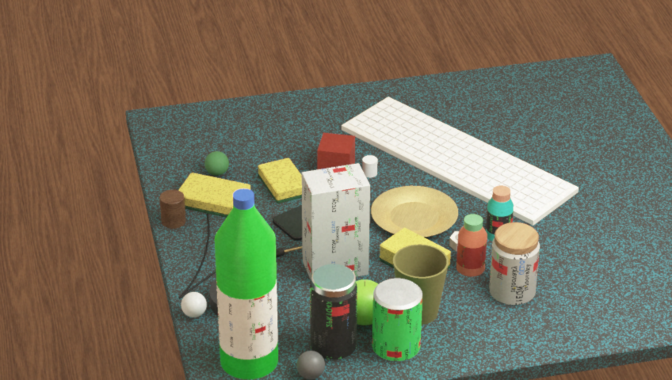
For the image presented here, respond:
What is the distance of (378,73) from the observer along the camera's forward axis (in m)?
4.858

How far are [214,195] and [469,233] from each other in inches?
18.15

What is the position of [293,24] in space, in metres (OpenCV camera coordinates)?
(-0.126, -0.494, 5.082)

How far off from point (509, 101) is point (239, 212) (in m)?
0.925

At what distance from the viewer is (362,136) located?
3087mm

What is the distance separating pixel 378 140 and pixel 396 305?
1.940 ft

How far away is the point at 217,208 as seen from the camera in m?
2.897

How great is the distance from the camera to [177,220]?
9.408ft

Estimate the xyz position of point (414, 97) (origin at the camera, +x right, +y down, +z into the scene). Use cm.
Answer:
(14.8, -17.4, 321.2)

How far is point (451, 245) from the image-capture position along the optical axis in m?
2.834

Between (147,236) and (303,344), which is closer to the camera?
(303,344)

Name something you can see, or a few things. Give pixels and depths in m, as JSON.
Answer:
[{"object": "bottle", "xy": [498, 210], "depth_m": 2.810}, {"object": "cube", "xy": [336, 150], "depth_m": 2.966}]

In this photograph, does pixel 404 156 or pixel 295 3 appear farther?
pixel 295 3

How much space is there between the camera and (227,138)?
310.0 centimetres

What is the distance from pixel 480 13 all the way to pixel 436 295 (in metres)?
2.607

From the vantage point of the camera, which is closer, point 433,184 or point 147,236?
point 433,184

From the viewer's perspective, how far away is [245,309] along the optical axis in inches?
98.07

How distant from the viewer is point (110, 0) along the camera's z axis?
519.6cm
